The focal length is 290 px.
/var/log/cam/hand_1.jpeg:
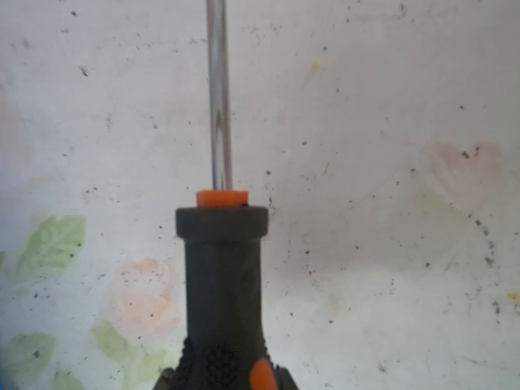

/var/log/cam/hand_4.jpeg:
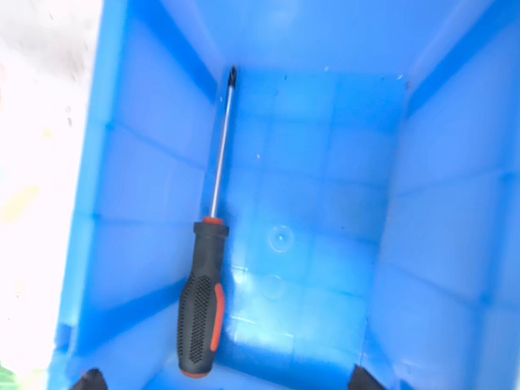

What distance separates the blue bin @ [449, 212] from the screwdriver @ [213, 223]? approx. 12.7 cm
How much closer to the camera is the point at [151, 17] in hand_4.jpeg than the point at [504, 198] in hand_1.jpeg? 2.6 cm
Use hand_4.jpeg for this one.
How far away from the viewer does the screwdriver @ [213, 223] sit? approx. 19.2 cm
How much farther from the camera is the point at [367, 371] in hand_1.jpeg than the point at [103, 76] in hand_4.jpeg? 4.2 cm
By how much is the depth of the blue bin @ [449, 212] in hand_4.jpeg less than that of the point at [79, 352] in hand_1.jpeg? 3.1 cm
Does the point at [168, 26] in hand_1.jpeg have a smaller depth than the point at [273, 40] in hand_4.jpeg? yes
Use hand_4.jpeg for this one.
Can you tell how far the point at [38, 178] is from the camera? approx. 24.1 cm
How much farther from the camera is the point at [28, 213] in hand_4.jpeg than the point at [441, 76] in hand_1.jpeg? 8.7 cm
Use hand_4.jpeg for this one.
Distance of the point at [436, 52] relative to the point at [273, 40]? approx. 8.4 cm
